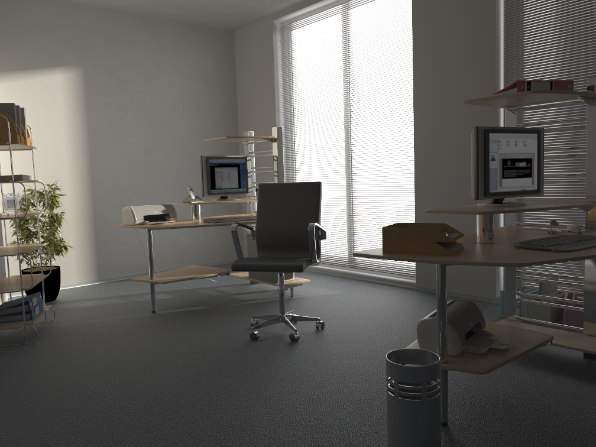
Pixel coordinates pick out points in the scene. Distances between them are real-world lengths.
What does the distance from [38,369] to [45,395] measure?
0.45m

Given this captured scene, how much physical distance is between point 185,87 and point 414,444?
5350mm

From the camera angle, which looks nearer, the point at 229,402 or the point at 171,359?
the point at 229,402

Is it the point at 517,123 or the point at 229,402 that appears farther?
the point at 517,123

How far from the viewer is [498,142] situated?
8.95 feet

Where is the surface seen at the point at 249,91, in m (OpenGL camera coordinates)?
(-0.61, 1.67, -6.62)

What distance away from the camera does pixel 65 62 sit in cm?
545

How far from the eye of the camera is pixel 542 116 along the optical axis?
3969 mm

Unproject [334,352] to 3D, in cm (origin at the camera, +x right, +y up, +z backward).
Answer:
(22, -79, -322)

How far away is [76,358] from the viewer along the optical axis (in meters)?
3.28

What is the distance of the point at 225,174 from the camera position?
4.88 meters

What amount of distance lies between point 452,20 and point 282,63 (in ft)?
7.92

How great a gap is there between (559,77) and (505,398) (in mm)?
2529

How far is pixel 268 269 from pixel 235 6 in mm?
3678

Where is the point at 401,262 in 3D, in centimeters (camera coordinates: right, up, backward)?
(100, -38, -511)

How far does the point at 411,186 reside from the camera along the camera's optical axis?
4930 mm

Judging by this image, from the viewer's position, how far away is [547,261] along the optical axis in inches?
79.2

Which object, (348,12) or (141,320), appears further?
(348,12)

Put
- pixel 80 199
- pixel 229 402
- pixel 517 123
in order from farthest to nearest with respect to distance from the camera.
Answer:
pixel 80 199 → pixel 517 123 → pixel 229 402

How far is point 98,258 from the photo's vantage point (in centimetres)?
576

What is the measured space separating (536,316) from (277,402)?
215 cm

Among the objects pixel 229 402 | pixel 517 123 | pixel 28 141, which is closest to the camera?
pixel 229 402

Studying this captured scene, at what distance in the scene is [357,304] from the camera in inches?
173
